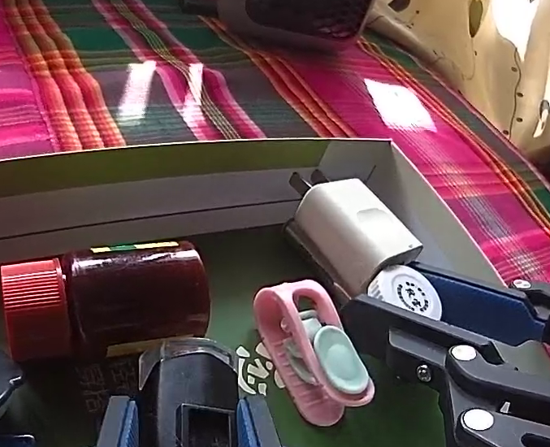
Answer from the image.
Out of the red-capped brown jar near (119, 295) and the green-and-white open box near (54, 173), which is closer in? The red-capped brown jar
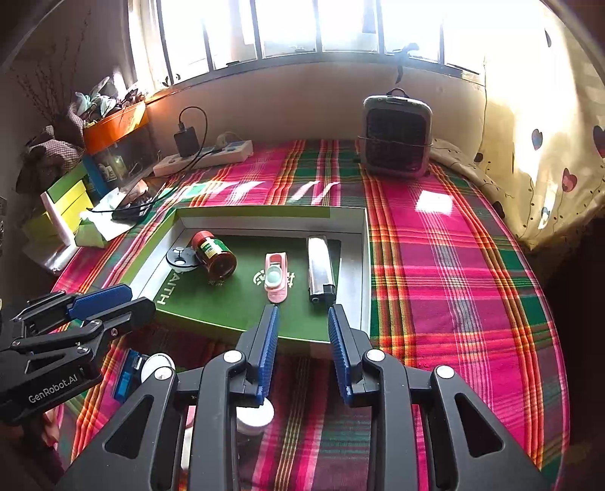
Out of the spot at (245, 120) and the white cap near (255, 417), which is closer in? The white cap near (255, 417)
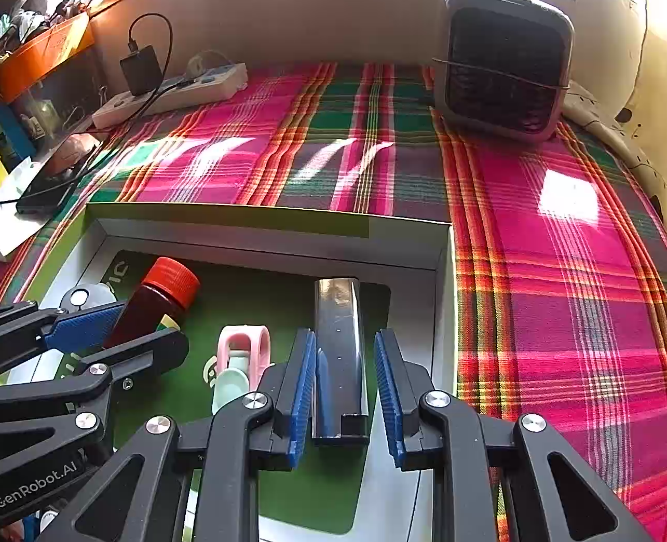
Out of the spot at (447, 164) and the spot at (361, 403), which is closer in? The spot at (361, 403)
